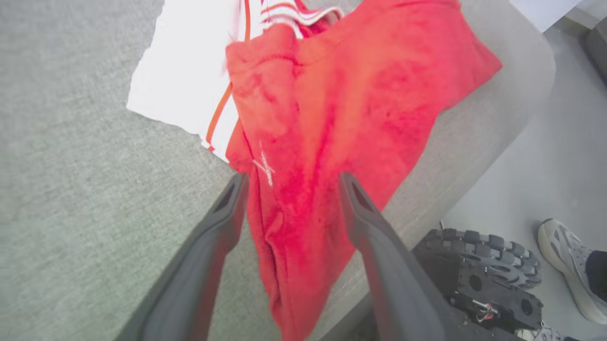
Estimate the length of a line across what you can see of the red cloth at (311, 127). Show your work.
Physical size ≈ 12.9 cm
Edge pixels: (227, 67), (396, 188)
Size in pixels = √((396 − 227)² + (188 − 67)²) = 208 px
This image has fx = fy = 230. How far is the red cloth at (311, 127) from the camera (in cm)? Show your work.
Depth = focal length × physical size ÷ size in pixels = 230 × 12.9 ÷ 208 = 14.3 cm
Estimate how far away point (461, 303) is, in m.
0.381
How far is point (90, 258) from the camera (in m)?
0.109
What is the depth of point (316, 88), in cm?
14.4
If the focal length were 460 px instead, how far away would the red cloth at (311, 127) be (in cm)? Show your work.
Depth = focal length × physical size ÷ size in pixels = 460 × 12.9 ÷ 208 = 28.5 cm
